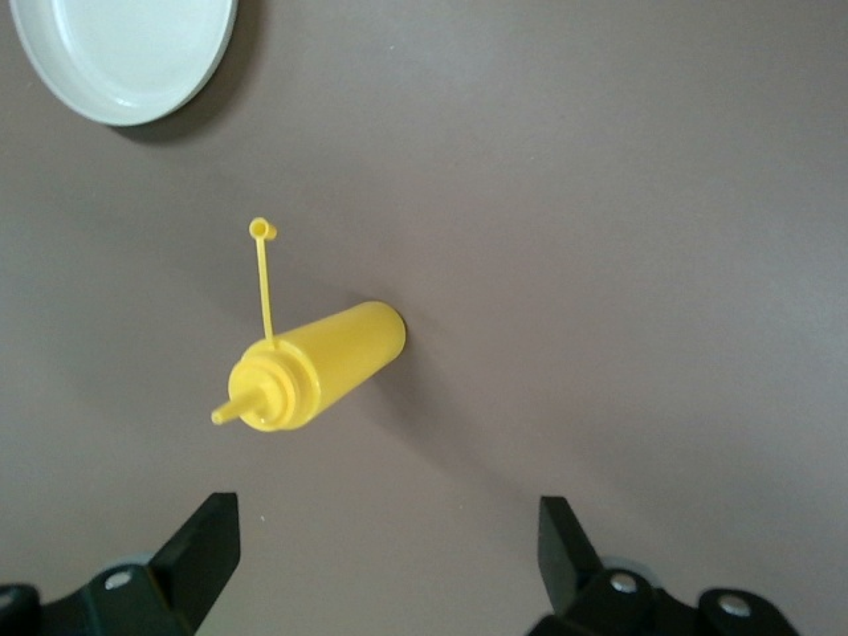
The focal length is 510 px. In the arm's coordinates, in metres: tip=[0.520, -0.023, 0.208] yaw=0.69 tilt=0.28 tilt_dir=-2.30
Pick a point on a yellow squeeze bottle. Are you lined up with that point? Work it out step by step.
Yellow squeeze bottle: at (293, 374)
Where the gripper would land: (490, 358)
Offset right in the image: about -0.072 m
Offset up in the image: about 0.023 m (measured in the arm's xy plane; from this camera angle, the point appears below the landing spot)
Image right, in the arm's axes = (cos(yaw), sin(yaw)) = (cos(0.69), sin(0.69)) = (0.771, 0.637)
Image up, in the arm's axes = (-sin(yaw), cos(yaw)) = (-0.637, 0.771)
Move = offset right * image right + offset up * image up = -0.072 * (0.771, 0.637) + 0.023 * (-0.637, 0.771) = (-0.070, -0.028) m
Goal = tip + move = (0.520, -0.023) + (-0.070, -0.028) = (0.450, -0.051) m
Distance to move = sqrt((-0.070)^2 + (-0.028)^2) = 0.075 m
Lined up (within 0.02 m)? 0.075 >= 0.02, so no
